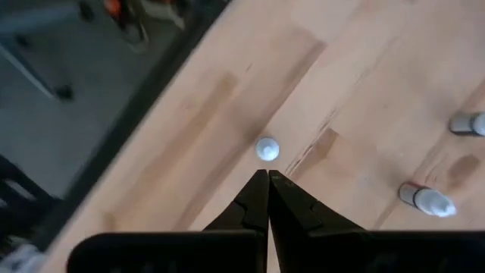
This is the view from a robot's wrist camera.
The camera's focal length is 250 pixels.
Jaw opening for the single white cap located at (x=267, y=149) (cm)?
1.9 cm

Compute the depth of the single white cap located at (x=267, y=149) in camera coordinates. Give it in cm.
19.5 cm

